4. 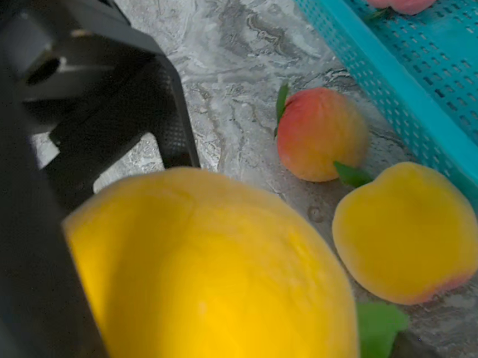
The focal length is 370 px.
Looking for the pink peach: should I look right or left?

right

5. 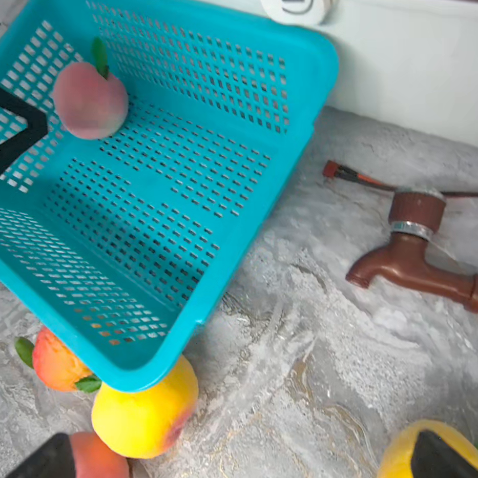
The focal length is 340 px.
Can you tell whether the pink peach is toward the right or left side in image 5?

left

